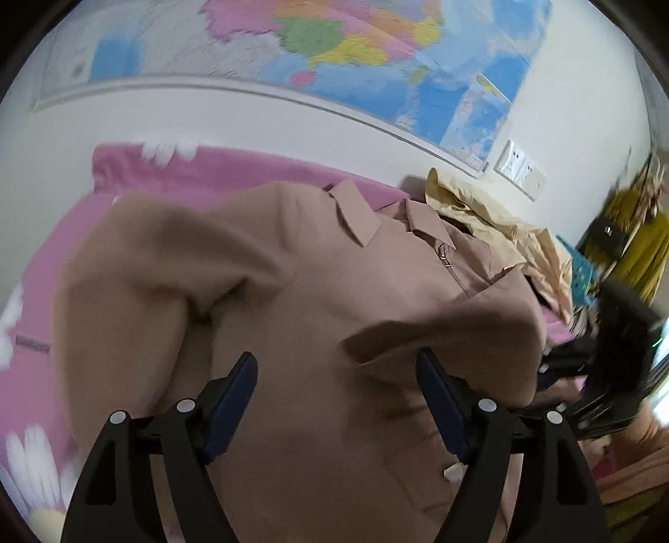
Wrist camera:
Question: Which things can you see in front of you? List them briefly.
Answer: Brown garment, floral bedsheet, map, wall sockets, cream cloth, hanging clothes, gripper fingers

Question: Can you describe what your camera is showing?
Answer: My gripper is open over a brown collared garment spread on a pink sheet with white flowers, with a colourful map on the white wall behind.

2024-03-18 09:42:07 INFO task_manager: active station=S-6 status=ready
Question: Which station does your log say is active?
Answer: The active station is S-6.

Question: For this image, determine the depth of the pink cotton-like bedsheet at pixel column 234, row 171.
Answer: about 33.9 cm

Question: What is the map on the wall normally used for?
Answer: It is used for looking up where countries and other places are.

